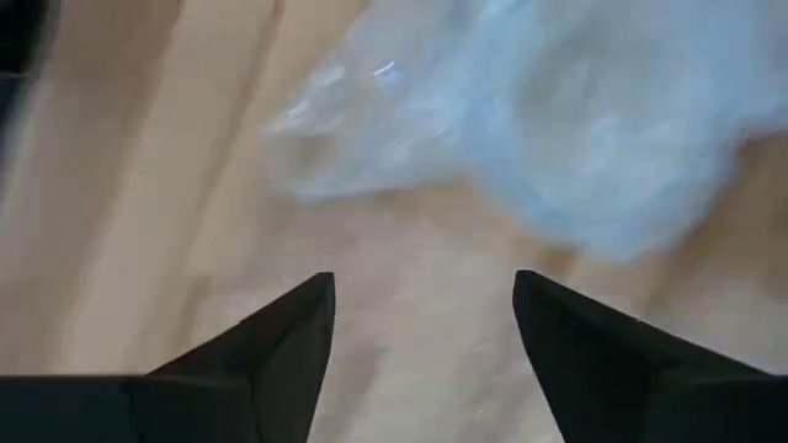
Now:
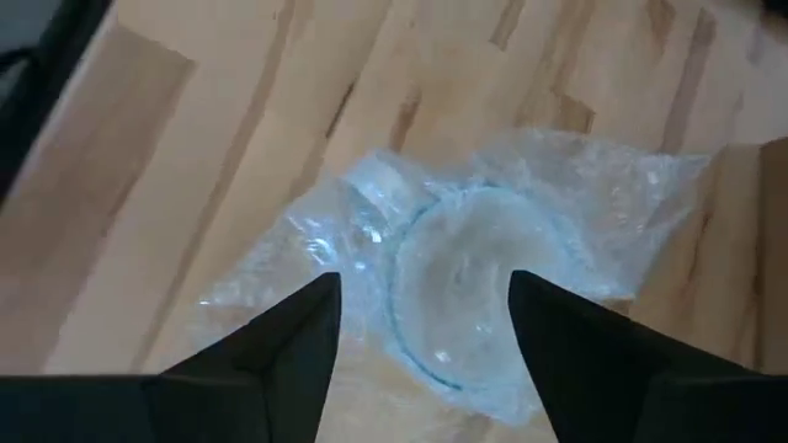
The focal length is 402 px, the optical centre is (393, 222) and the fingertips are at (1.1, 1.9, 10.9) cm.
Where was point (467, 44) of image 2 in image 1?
out of view
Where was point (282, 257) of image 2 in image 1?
[350, 81]
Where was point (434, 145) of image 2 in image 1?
out of view
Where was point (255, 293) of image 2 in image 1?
[324, 120]
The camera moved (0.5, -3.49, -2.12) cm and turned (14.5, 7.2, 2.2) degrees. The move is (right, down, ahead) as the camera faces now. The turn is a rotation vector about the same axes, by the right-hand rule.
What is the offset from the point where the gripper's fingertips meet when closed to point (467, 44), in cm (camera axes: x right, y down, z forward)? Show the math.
In image 1: out of view, so can't triangulate
Depth ~ 28.6 cm
Right of the camera = (x - centre x) * depth / focal length = (467 - 393) * 28.6 / 402 = 5.3 cm
Down from the camera = (y - centre y) * depth / focal length = (44 - 222) * 28.6 / 402 = -12.7 cm
From the fingertips = (right, down, depth) - fingertips = (5.3, -12.7, 28.6) - (1.1, 1.9, 10.9) = (4.2, -14.6, 17.7) cm
Between the fingers? no
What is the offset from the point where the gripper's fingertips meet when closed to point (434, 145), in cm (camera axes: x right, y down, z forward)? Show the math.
In image 1: out of view, so can't triangulate
Depth ~ 27.6 cm
Right of the camera = (x - centre x) * depth / focal length = (434 - 393) * 27.6 / 402 = 2.8 cm
Down from the camera = (y - centre y) * depth / focal length = (145 - 222) * 27.6 / 402 = -5.3 cm
From the fingertips = (right, down, depth) - fingertips = (2.8, -5.3, 27.6) - (1.1, 1.9, 10.9) = (1.7, -7.2, 16.7) cm
Between the fingers? no
